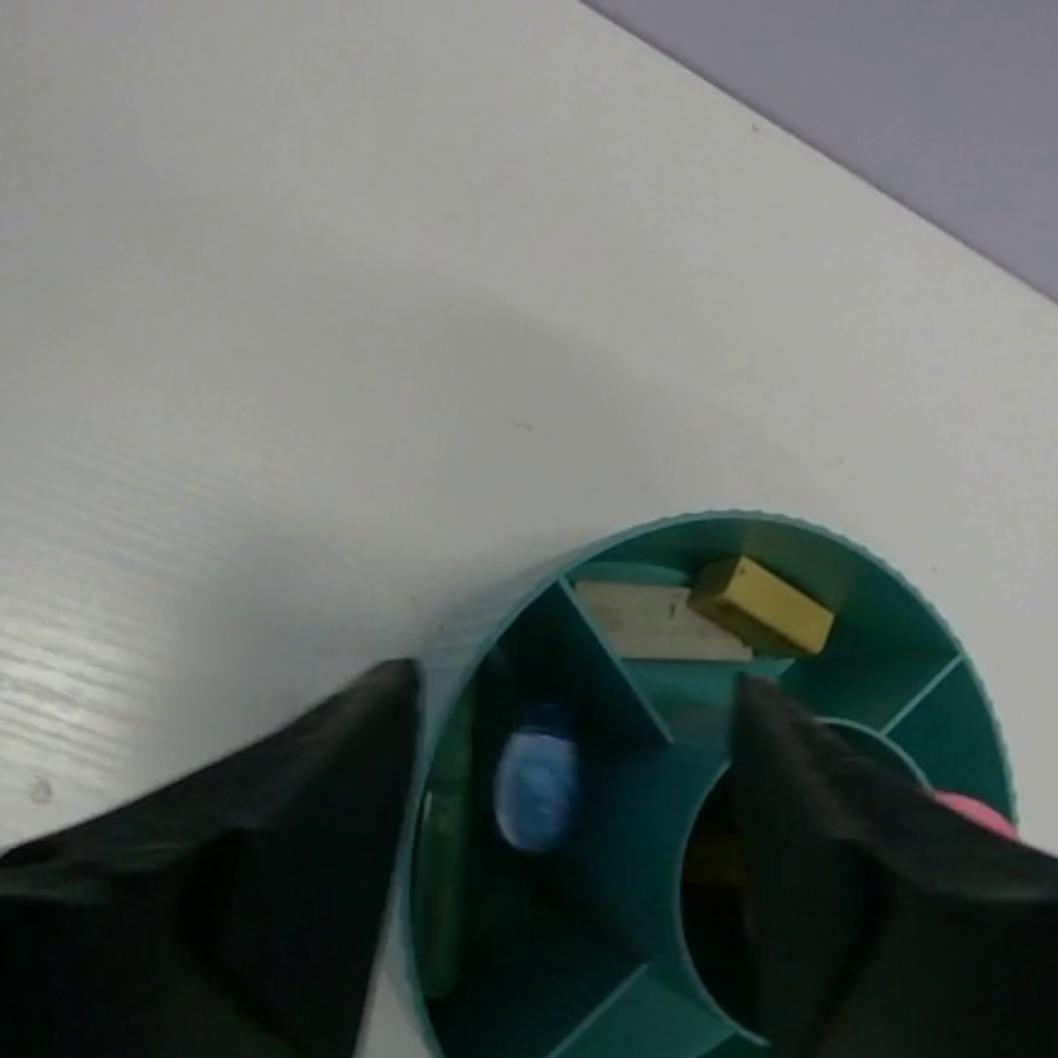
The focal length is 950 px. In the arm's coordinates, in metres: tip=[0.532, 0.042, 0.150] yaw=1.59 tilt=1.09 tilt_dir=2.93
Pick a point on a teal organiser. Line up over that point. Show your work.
Teal organiser: pixel (897, 632)
Where the gripper would land: (402, 713)
Gap right in the picture ≈ 0.106 m
Gap up in the picture ≈ 0.020 m
Picture right, in the arm's axes = (cos(yaw), sin(yaw)) = (cos(1.59), sin(1.59)) = (-0.019, 1.000)
Picture up, in the arm's axes = (-sin(yaw), cos(yaw)) = (-1.000, -0.019)
Move = gap right × picture right + gap up × picture up = 0.106 × (-0.019, 1.000) + 0.020 × (-1.000, -0.019) = (-0.022, 0.106) m
Target = tip + move = (0.532, 0.042) + (-0.022, 0.106) = (0.510, 0.148) m
Length of the move = √((-0.022)² + 0.106²) = 0.108 m
Lined up before the move (within 0.02 m)? 0.108 ≥ 0.02, so no
